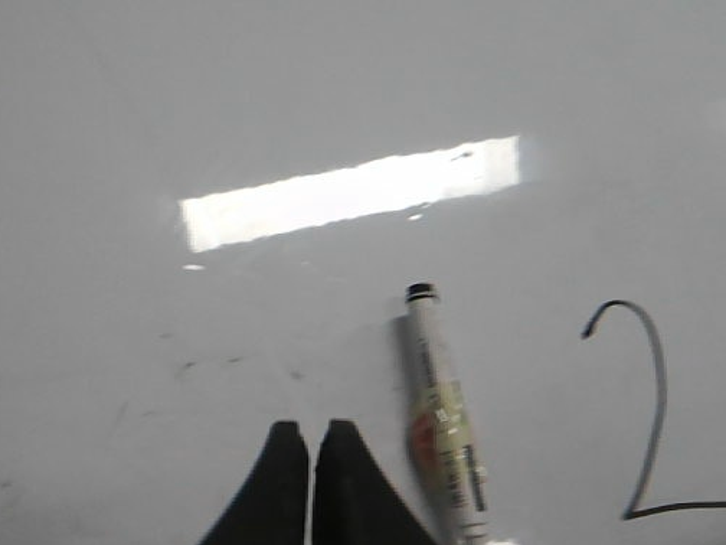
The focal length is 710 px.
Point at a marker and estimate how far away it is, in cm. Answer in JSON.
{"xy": [442, 434], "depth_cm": 31.6}
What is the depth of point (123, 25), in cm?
39.0
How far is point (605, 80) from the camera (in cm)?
43.1
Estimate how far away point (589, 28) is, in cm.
44.4
